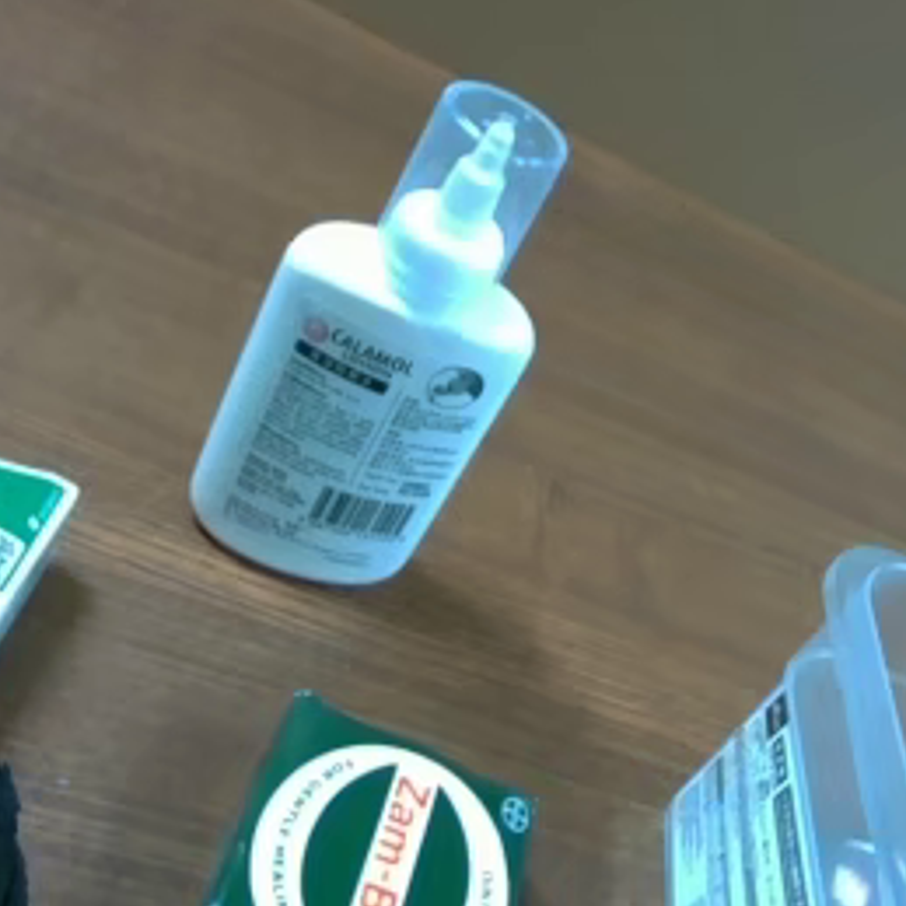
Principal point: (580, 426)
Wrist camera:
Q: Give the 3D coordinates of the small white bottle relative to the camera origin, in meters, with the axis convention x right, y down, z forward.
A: -0.043, -0.020, 0.258
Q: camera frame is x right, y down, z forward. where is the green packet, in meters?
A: -0.042, 0.089, 0.233
